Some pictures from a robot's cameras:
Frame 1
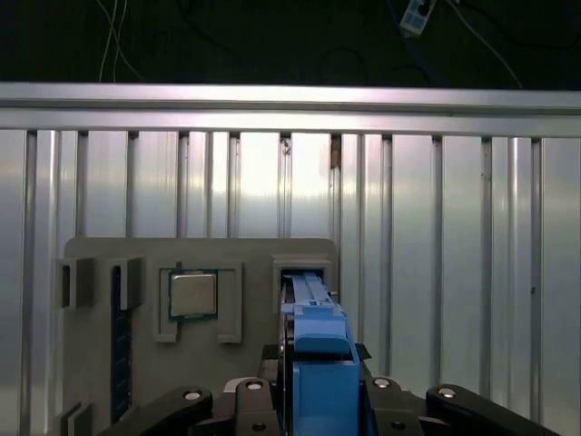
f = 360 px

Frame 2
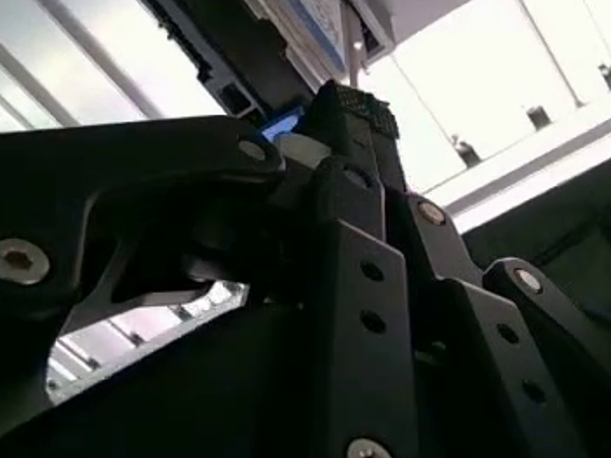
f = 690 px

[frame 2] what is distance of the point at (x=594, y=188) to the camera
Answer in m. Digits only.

1.341

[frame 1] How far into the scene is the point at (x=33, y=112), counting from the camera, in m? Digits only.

0.283

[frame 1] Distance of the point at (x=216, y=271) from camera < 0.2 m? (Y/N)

N.

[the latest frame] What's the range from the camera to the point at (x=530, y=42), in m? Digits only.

0.325

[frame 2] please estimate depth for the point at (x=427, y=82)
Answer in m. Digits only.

0.339

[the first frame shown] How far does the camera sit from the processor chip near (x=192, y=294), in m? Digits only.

0.262

